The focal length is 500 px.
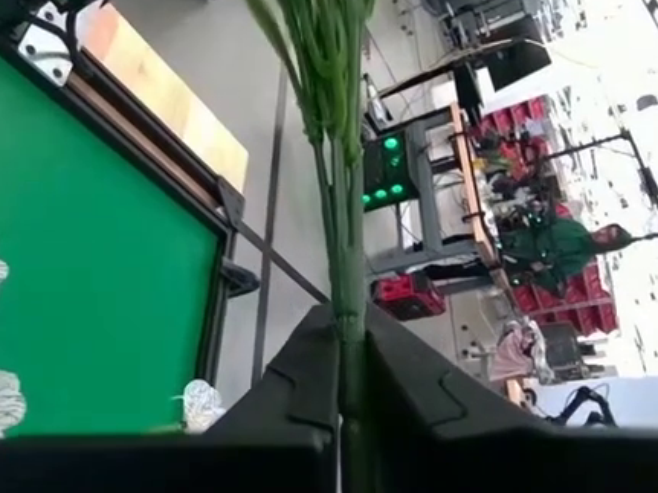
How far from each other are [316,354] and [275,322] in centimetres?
249.7

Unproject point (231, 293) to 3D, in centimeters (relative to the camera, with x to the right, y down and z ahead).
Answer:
(-14.0, 6.7, 69.6)

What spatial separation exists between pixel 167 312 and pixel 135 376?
0.304 ft

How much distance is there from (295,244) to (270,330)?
2.240 ft

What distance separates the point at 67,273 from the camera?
463mm

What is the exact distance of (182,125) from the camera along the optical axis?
2.265 ft

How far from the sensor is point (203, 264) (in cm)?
65.9

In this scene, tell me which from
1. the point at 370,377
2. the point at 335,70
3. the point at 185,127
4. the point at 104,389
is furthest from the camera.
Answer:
the point at 185,127

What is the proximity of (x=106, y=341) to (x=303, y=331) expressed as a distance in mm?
459

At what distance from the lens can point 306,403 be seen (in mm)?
63

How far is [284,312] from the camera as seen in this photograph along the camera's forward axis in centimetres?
265.8

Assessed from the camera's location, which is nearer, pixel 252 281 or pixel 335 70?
pixel 335 70

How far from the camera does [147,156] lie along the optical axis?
602mm

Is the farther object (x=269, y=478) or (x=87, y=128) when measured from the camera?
(x=87, y=128)

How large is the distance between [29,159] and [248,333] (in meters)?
1.888

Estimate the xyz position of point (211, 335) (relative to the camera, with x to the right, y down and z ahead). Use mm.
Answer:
(-149, 111, 611)

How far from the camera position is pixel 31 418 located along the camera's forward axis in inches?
15.39

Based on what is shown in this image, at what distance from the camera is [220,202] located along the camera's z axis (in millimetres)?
715

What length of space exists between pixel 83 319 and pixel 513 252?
3966 millimetres

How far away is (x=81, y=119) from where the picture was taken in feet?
1.728

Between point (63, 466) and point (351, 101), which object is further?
point (351, 101)

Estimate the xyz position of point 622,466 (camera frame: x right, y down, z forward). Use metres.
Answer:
(0.020, 0.015, 0.036)

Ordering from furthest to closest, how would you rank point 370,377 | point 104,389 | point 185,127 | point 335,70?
point 185,127 → point 104,389 → point 335,70 → point 370,377
